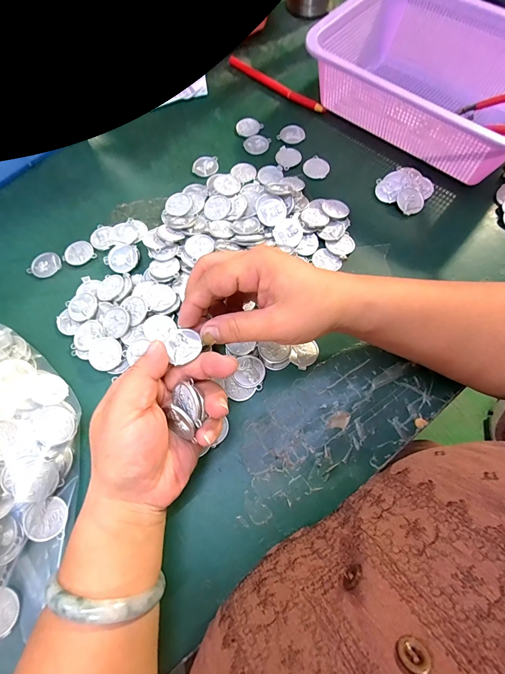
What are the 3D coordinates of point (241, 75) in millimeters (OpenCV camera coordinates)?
(-15, -352, 442)

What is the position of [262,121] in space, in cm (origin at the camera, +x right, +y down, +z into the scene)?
(1.2, -26.8, 40.9)

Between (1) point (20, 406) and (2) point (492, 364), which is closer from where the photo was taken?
(2) point (492, 364)

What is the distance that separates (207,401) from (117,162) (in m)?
0.340

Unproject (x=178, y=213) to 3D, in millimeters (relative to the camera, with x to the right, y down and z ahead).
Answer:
(-80, -133, 355)

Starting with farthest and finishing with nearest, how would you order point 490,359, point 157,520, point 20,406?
point 20,406 → point 490,359 → point 157,520

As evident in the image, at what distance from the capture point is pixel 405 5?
0.395 m

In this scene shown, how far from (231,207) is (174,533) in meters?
0.305

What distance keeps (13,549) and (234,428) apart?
17.8 cm

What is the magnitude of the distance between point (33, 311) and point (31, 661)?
0.262 metres

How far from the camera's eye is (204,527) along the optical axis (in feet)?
0.811

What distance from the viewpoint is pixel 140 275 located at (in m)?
0.331

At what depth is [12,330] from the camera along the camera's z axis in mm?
300

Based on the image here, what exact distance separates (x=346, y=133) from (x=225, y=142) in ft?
0.481

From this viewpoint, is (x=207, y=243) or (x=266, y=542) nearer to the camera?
(x=266, y=542)

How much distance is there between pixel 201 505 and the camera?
0.254 meters

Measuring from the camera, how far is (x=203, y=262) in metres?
0.239

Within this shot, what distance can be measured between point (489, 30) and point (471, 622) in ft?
1.804

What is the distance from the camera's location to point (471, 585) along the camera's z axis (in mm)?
146

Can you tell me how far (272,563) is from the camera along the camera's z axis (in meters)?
0.203

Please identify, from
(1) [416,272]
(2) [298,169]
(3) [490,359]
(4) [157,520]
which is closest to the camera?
(4) [157,520]

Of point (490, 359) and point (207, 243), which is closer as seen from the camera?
point (490, 359)

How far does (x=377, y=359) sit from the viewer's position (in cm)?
29.5
